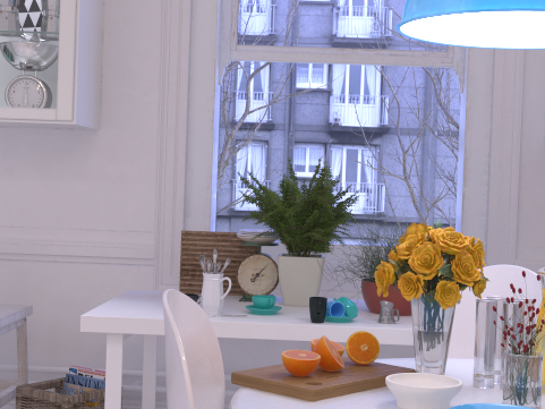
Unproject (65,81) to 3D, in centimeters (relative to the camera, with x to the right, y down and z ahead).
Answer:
(-76, -45, 370)

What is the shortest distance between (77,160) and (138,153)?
252 mm

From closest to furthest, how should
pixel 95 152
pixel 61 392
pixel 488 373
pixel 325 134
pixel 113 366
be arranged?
1. pixel 488 373
2. pixel 113 366
3. pixel 61 392
4. pixel 95 152
5. pixel 325 134

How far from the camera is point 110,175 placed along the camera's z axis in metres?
4.10

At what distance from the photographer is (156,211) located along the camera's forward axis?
4.08 metres

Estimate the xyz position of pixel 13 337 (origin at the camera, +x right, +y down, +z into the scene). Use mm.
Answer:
(-1061, 542, 4137)

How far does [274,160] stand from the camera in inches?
292

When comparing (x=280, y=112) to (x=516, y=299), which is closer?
(x=516, y=299)

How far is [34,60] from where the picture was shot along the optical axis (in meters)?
3.71

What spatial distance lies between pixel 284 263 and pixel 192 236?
1.51 feet

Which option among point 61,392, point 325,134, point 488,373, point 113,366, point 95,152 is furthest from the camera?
point 325,134

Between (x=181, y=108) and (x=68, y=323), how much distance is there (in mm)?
993

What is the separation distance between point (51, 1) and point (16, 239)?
1.01m

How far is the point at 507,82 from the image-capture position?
4.00m

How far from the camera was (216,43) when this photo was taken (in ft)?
13.5

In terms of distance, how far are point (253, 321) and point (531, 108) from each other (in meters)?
1.61

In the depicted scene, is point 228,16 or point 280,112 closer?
point 228,16

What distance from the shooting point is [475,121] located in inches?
160

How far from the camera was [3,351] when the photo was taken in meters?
4.14

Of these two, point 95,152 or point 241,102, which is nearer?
point 95,152

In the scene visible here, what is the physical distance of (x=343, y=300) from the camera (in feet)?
10.4

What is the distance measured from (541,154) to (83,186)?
6.08 ft

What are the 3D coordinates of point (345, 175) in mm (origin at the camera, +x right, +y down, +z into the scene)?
(534, -217, 7384)
